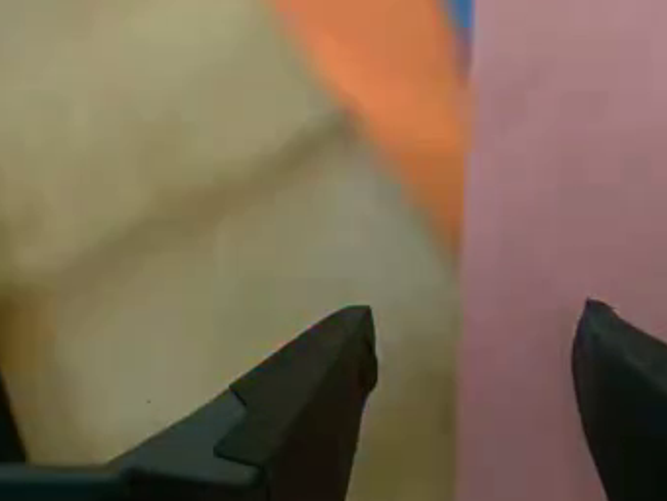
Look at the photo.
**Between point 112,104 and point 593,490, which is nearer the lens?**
point 593,490

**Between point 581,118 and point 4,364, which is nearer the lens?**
point 581,118

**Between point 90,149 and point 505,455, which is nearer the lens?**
point 505,455

